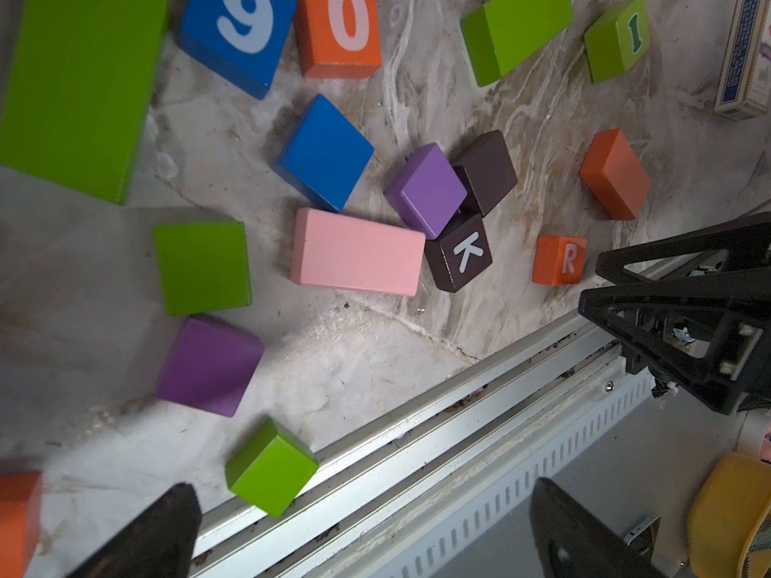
Gripper needs to face the block at (x=88, y=50). What's the shift across and up/down? [meters] Tell me briefly.
0.077 metres left and 0.105 metres up should do it.
What's the approach-axis offset to the block at (x=88, y=50) from the fingertips? [meters] Tell me briefly.
I'd say 0.052 metres.
